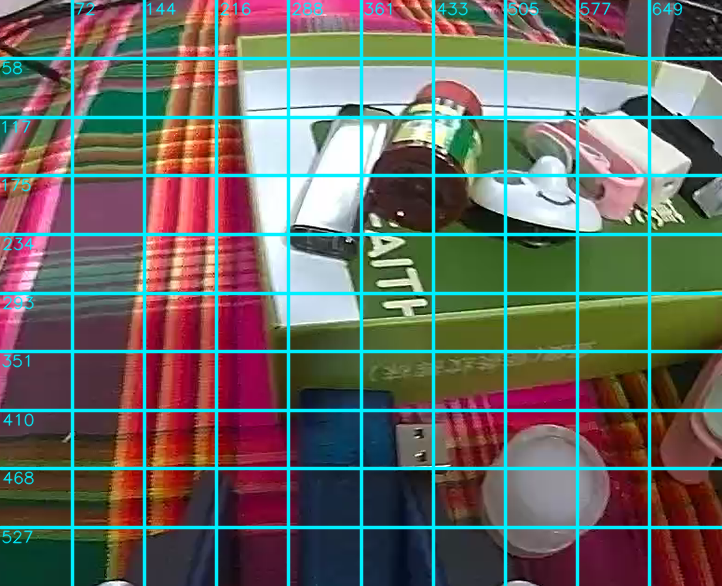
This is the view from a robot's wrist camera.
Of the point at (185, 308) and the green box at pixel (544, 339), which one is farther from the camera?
The point at (185, 308)
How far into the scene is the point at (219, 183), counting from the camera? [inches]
7.7 inches
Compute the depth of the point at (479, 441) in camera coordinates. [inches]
5.5 inches
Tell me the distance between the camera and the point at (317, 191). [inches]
7.0 inches
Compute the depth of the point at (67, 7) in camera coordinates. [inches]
12.9 inches
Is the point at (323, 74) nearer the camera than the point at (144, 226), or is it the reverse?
The point at (144, 226)
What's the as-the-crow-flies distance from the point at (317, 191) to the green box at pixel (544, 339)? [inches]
3.4 inches
